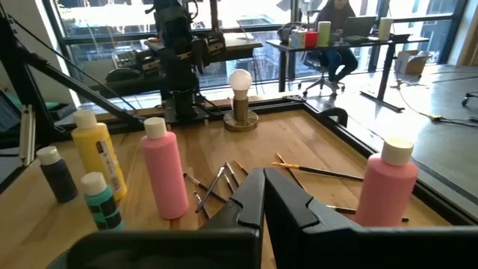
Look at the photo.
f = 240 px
**Which sits nearest the claw tips: the tall pink bottle at [158, 141] or the white cap at [397, 149]? Answer in a sentence.**
Of the tall pink bottle at [158, 141] and the white cap at [397, 149], the one the claw is nearest to is the white cap.

